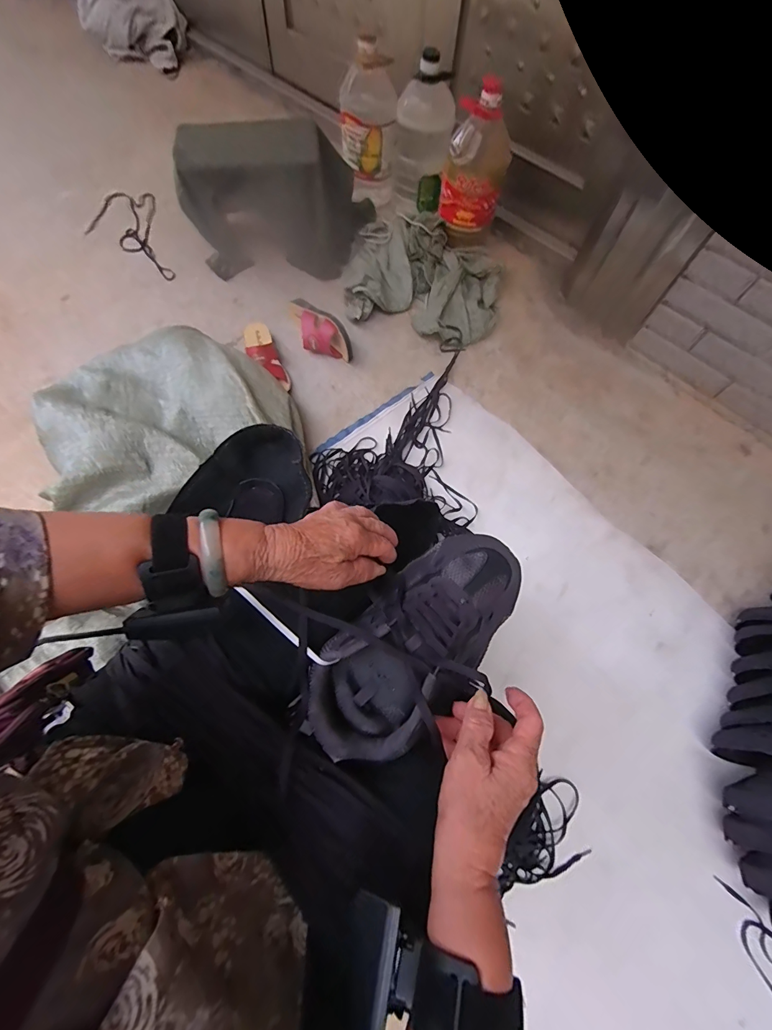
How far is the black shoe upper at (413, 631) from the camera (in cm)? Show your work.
Opposite edges: (320, 747), (514, 556)
Physical size ≈ 25.8 cm
Size in the image = √((514 - 320)² + (747 - 556)²) = 272 px
Focal length ≈ 390 px
Distance = focal length × physical size / size in the image = 390 × 25.8 / 272 = 37.0 cm
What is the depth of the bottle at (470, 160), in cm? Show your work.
Opposite edges: (498, 77), (457, 245)
Physical size ≈ 43.7 cm
Size in the image = √((498 - 457)² + (245 - 77)²) = 173 px
Distance = focal length × physical size / size in the image = 390 × 43.7 / 173 = 98.5 cm
